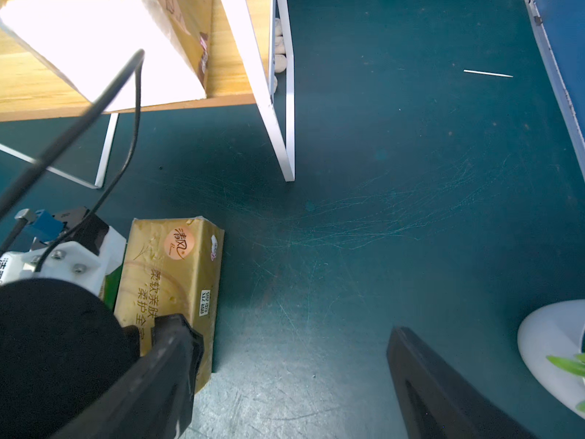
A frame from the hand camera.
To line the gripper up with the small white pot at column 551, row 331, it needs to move 23.6 cm to the right.
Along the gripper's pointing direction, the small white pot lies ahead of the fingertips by 8.9 cm.
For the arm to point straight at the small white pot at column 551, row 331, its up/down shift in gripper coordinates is 10.1 cm down.
